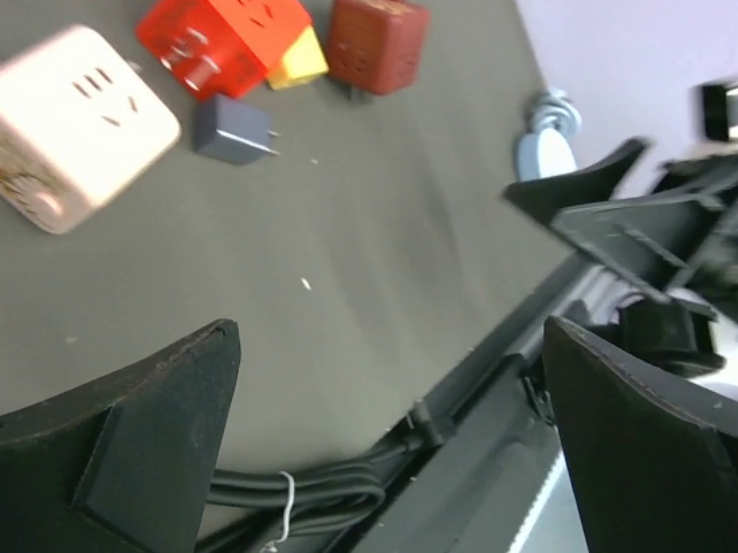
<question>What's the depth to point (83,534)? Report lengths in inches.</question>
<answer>3.1 inches</answer>
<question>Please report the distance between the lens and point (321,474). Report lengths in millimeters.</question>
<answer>297 millimeters</answer>
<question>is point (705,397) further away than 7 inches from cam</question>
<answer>no</answer>
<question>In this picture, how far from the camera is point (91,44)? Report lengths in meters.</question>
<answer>0.208 meters</answer>
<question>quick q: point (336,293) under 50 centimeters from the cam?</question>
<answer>yes</answer>
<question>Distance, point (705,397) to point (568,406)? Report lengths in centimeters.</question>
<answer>4.1 centimeters</answer>
